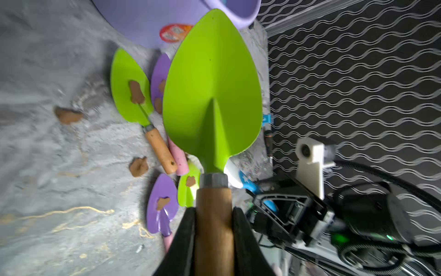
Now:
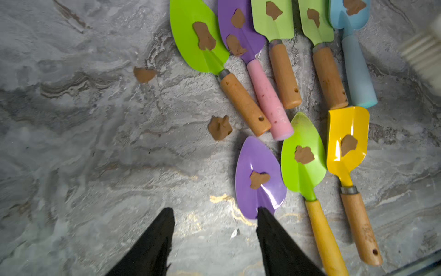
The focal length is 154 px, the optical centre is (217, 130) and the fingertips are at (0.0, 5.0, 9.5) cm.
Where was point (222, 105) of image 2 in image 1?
[143, 148]
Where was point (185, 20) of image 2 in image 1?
[122, 75]
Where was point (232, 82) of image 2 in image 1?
[155, 135]
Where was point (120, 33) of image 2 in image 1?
[41, 65]
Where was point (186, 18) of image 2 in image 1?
[123, 74]
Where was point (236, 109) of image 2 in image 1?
[153, 152]
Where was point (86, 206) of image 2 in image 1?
out of view
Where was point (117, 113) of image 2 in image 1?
[22, 155]
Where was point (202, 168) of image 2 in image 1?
[118, 201]
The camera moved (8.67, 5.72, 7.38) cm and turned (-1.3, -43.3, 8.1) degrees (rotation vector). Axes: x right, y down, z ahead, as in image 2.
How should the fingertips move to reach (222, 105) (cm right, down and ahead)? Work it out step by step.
Match in image 1: (143, 148)
Lens distortion: small
With the camera's turn undone = (143, 148) rotated by (1.3, 43.3, -8.1) degrees = (269, 145)
Parallax in x = 269 − 222 = 47 px
Pixels from centre = 269 − 217 = 52 px
Depth = (focal length × move right − pixels from centre × move ahead) ÷ parallax = (154 × 8.67 − 52 × 7.38) ÷ 47 = (1335.18 − 383.76) ÷ 47 = 951.42 ÷ 47 = 20.2 cm
Right of the camera ≈ 0.7 cm
Down from the camera ≈ -3.1 cm
Offset = (right, down, depth) − fingertips = (0.7, -3.1, 20.2) − (0.0, 5.0, 9.5) = (0.7, -8.1, 10.7) cm
Would closing now pinch that exact spot? no
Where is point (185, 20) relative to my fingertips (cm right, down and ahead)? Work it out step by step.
Match in image 1: (122, 75)
Lens distortion: small
With the camera's turn undone = (122, 75) rotated by (1.3, 43.3, -8.1) degrees = (242, 83)
Parallax in y = 83 − 20 = 63 px
Pixels from centre = 83 − 130 = -47 px
Depth = (focal length × move down − pixels from centre × move ahead) ÷ parallax = (154 × 5.72 − (-47) × 7.38) ÷ 63 = (880.88 − (-346.86)) ÷ 63 = 1227.74 ÷ 63 = 19.5 cm
Right of the camera ≈ -4.1 cm
Down from the camera ≈ -13.1 cm
Offset = (right, down, depth) − fingertips = (-4.1, -13.1, 19.5) − (0.0, 5.0, 9.5) = (-4.1, -18.1, 10.0) cm
Would closing now pinch that exact spot? no
